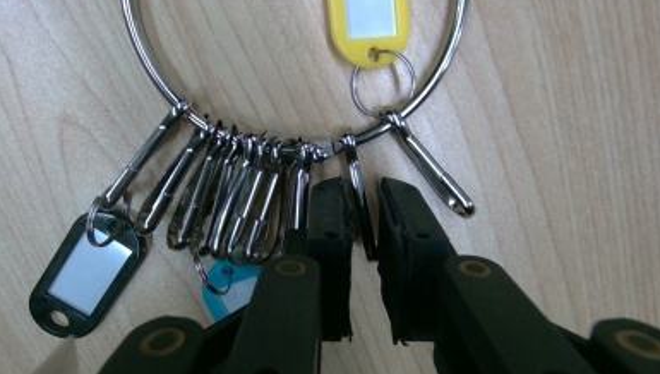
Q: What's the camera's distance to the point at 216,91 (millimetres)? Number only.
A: 104
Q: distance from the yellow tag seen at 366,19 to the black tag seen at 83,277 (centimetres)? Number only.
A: 11.2
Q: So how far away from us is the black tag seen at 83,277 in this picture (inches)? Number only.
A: 4.4
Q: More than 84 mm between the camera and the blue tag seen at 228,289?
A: Yes.
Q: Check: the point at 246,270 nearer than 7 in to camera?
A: Yes.
